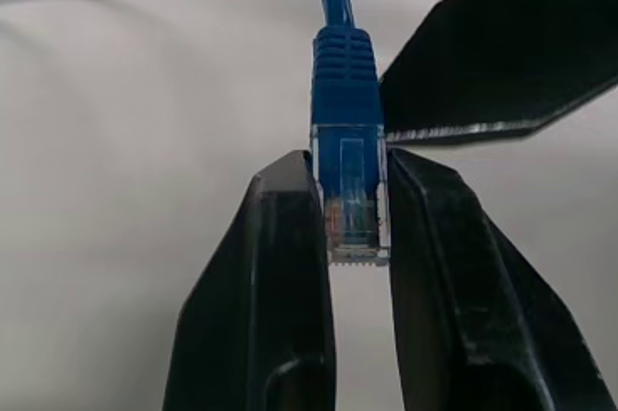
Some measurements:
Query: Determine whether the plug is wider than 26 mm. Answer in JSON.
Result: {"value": false}
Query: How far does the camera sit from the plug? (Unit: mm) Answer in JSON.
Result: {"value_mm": 103}
